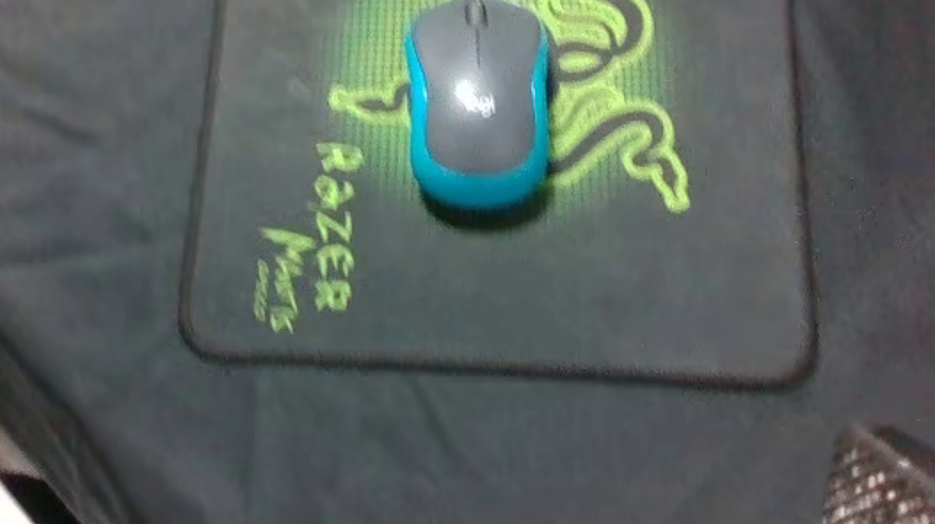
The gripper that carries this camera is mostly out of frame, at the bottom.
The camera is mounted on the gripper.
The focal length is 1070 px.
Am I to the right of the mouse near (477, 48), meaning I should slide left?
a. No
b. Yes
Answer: a
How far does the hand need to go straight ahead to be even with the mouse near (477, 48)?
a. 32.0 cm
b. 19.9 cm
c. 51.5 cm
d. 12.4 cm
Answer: a
